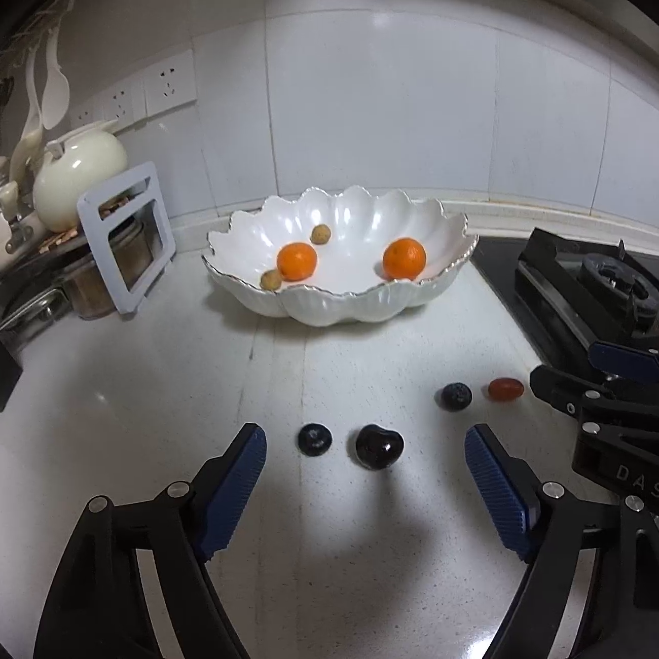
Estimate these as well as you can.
> With the gripper at the image centre, which of its sides is less likely to bump the blueberry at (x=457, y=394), left or right?
left
> Were the photo reflected across its vertical midline, where would the blueberry end up, right or left?
left
